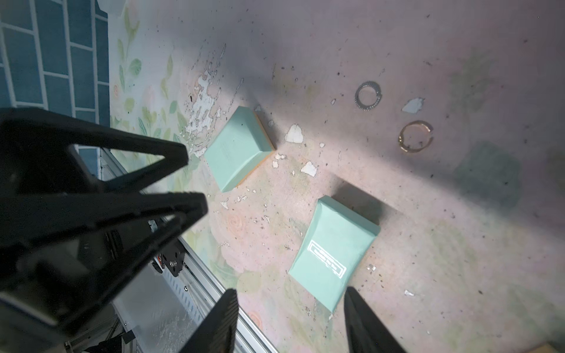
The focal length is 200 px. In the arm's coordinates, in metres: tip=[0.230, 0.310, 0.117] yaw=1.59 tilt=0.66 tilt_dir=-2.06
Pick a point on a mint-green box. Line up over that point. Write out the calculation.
Mint-green box: at (340, 234)
Where the gripper would land: (340, 238)
Error right in the picture ≈ -0.001 m
Error up in the picture ≈ 0.003 m
Picture right, in the arm's axes = (cos(yaw), sin(yaw)) = (cos(1.59), sin(1.59)) = (-0.019, 1.000)
Picture up, in the arm's axes = (-sin(yaw), cos(yaw)) = (-1.000, -0.019)
Move = error right * picture right + error up * picture up = -0.001 * (-0.019, 1.000) + 0.003 * (-1.000, -0.019) = (-0.003, -0.001) m
Target = tip + move = (0.230, 0.310) + (-0.003, -0.001) = (0.227, 0.309) m
Distance to move = sqrt((-0.003)^2 + (-0.001)^2) = 0.003 m
Lined up before moving (within 0.02 m)? 0.003 < 0.02, so yes
